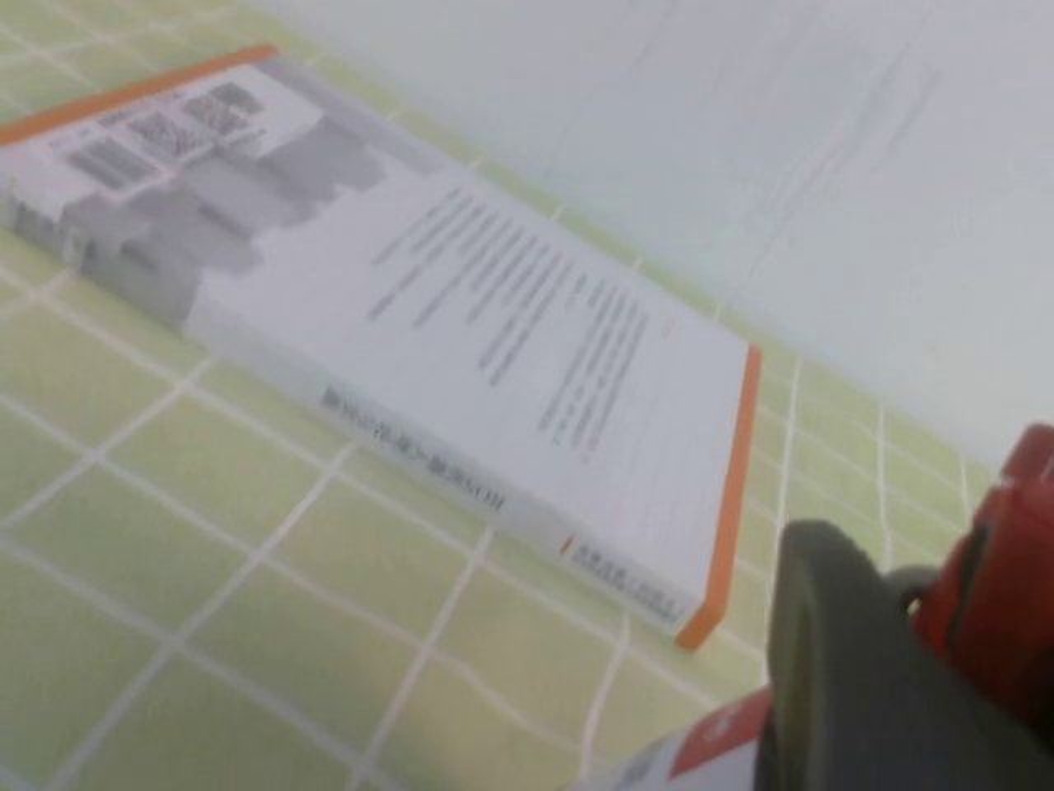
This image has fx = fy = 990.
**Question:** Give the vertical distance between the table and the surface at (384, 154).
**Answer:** Around 1.7cm.

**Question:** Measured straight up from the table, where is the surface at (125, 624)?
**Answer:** Around 0.0cm.

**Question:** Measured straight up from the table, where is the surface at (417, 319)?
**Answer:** Around 1.5cm.

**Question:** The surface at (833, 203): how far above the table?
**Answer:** Around 6.8cm.

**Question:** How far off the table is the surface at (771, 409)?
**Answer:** Around 0.0cm.

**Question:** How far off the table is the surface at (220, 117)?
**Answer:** Around 1.8cm.

